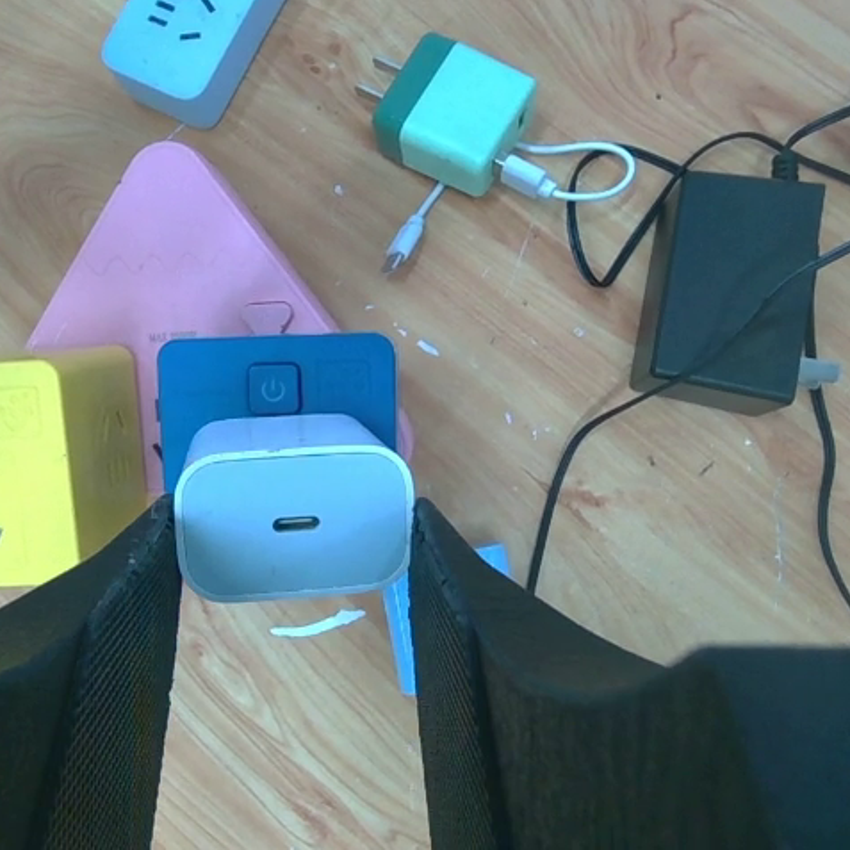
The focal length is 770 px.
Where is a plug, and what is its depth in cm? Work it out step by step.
Pixel: (455, 109)
Endpoints: (391, 83), (514, 145)
Size in the image = √((514 - 391)² + (145 - 83)²) = 138 px
Physical size ≈ 4.8 cm
Depth = focal length × physical size / size in the image = 770 × 4.8 / 138 = 26.8 cm
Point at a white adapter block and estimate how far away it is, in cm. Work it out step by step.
Pixel: (291, 492)
Endpoints: (176, 513), (414, 499)
Size in the image = √((414 - 176)² + (513 - 499)²) = 238 px
Physical size ≈ 4.2 cm
Depth = focal length × physical size / size in the image = 770 × 4.2 / 238 = 13.6 cm
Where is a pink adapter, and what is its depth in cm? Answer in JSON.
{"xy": [182, 271], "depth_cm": 24.8}
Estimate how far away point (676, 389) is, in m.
0.25
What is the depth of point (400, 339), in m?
0.28
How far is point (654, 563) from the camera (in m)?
0.26
